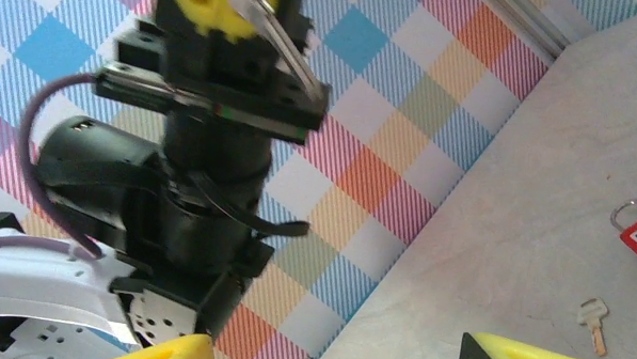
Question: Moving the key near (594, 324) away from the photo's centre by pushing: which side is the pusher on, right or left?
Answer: left

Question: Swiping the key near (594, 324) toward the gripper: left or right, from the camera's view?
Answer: left

